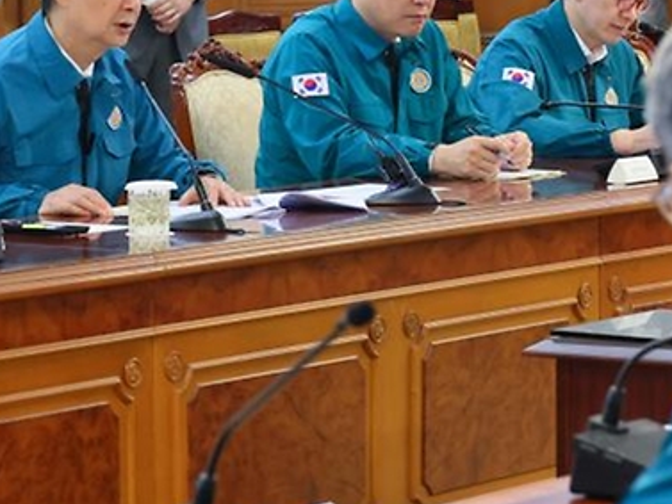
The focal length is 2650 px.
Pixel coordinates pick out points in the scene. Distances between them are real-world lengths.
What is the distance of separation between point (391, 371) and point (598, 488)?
1.70 meters

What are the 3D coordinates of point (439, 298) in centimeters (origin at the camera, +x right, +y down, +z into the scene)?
(17, 8, 434)

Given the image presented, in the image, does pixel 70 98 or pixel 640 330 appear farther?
pixel 70 98

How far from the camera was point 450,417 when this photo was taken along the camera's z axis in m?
4.33

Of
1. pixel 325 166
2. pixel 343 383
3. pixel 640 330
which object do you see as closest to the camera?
pixel 640 330

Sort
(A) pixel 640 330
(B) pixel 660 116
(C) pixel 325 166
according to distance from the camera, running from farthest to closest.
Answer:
(C) pixel 325 166, (A) pixel 640 330, (B) pixel 660 116

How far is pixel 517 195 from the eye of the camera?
4737mm

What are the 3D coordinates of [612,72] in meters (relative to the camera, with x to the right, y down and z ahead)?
(0.61, -0.40, 5.82)

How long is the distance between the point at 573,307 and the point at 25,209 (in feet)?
3.15

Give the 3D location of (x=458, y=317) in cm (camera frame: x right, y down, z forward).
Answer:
(20, 11, 437)

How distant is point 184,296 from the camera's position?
3.96m

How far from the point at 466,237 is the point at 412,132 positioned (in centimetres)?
113

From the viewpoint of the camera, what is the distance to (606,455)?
2.52 meters

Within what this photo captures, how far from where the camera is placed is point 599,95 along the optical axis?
574 cm

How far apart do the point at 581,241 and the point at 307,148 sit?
0.80 m

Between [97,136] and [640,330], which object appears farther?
[97,136]

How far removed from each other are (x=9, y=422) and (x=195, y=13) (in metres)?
3.18

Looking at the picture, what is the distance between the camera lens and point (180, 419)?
3951 millimetres

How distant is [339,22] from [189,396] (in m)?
1.61

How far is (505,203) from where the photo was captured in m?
4.59

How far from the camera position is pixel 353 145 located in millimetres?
5200

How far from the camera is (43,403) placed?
3.76 meters

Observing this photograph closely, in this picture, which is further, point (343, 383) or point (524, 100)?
point (524, 100)
